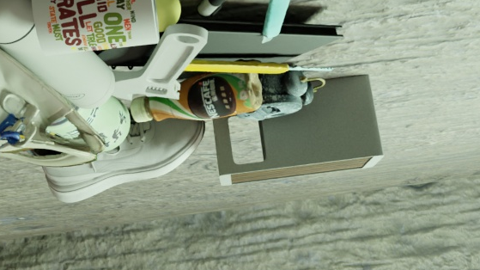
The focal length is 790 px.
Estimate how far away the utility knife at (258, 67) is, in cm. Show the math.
Opposite edges: (186, 66), (332, 68)
Real size parallel to the image plane ~ 16.1 cm
Apparent size = sqrt((332 - 186)**2 + (68 - 66)**2) = 146 px
Distance from the camera = focal length * real size / apparent size = 790 * 16.1 / 146 = 87.1 cm
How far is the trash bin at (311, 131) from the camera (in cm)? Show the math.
Opposite edges: (215, 139), (377, 119)
Real size parallel to the image plane ~ 23.8 cm
Apparent size = sqrt((377 - 215)**2 + (139 - 119)**2) = 163 px
Distance from the camera = focal length * real size / apparent size = 790 * 23.8 / 163 = 115.3 cm
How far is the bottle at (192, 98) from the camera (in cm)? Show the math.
Opposite edges: (131, 102), (262, 96)
Real size parallel to the image plane ~ 16.6 cm
Apparent size = sqrt((262 - 131)**2 + (102 - 96)**2) = 131 px
Distance from the camera = focal length * real size / apparent size = 790 * 16.6 / 131 = 100.1 cm
